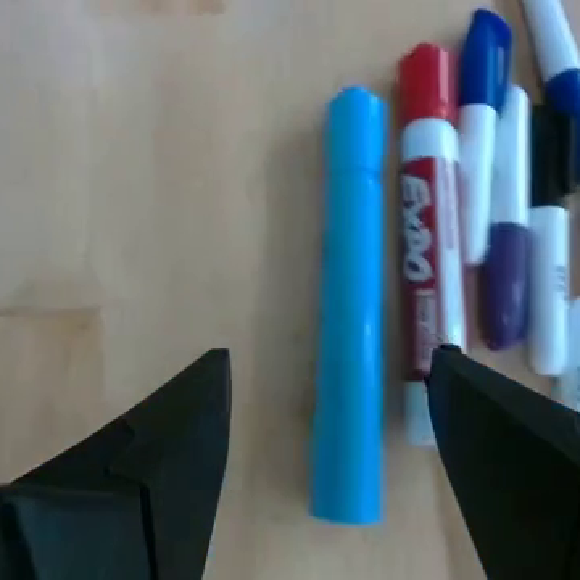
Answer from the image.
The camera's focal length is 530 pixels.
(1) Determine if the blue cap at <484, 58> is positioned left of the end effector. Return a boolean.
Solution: False
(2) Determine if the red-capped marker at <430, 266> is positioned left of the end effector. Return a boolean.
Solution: False
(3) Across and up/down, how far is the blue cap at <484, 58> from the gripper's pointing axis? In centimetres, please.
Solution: right by 5.0, up by 6.6
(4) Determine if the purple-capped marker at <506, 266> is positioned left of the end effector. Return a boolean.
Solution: False
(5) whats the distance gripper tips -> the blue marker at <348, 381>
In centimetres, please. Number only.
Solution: 1.8
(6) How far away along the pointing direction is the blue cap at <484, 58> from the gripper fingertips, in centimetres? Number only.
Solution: 8.6
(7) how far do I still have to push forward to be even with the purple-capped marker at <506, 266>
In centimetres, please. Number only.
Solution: 4.9
